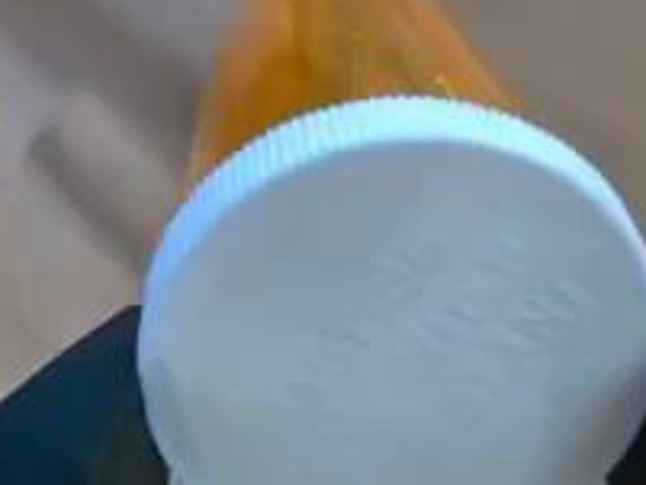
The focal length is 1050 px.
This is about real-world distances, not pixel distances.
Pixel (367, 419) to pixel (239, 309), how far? About 1.5 cm
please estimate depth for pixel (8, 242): About 46.7 cm
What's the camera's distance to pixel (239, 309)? About 8.6 cm
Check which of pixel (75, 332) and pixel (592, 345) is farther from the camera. Pixel (75, 332)
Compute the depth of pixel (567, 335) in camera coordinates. About 8.9 cm
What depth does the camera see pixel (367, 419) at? About 9.1 cm
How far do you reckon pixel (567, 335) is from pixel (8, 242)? About 41.2 cm
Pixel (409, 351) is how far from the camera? About 8.8 cm
